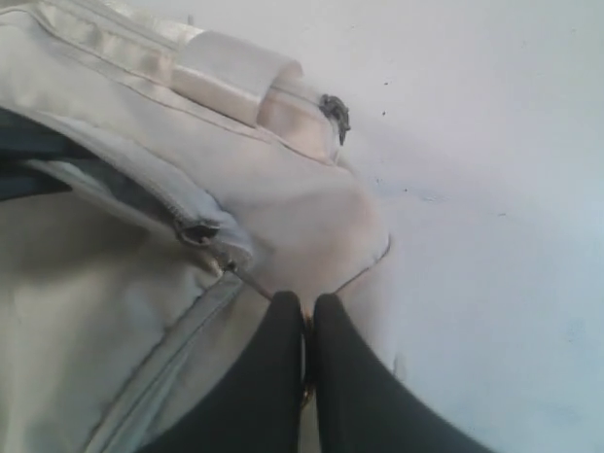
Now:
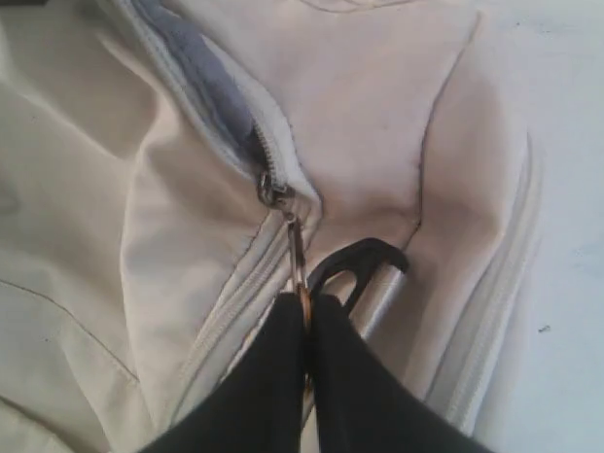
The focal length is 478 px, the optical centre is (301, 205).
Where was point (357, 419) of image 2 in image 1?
on the gripper
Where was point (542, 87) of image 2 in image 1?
[425, 252]
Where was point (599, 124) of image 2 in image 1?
[473, 291]
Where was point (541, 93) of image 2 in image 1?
[424, 259]
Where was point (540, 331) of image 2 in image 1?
out of view
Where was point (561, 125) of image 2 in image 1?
[442, 290]
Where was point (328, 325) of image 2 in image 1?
on the gripper
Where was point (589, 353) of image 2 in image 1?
out of view
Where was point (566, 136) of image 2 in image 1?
[446, 301]
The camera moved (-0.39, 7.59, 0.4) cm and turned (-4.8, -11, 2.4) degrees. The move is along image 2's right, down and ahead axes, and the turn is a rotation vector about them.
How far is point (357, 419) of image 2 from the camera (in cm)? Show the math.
Same point in image 1: it moves with the camera, so can't triangulate
Estimated depth: about 6.7 cm
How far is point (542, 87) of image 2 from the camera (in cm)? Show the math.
Same point in image 1: (425, 252)
Lens distortion: small
Corrected for the turn = (425, 252) rotated by (4.8, 11, -2.4) degrees = (530, 206)
Disparity in y = 206 - 87 = 119 px
Pixels from centre = 206 - 205 = 1 px
Depth = (focal length * move down - pixels from centre * move ahead) / disparity = (478 * 7.59 - 1 * 0.4) / 119 = (3628.02 - 0.4) / 119 = 3627.62 / 119 = 30.5 cm
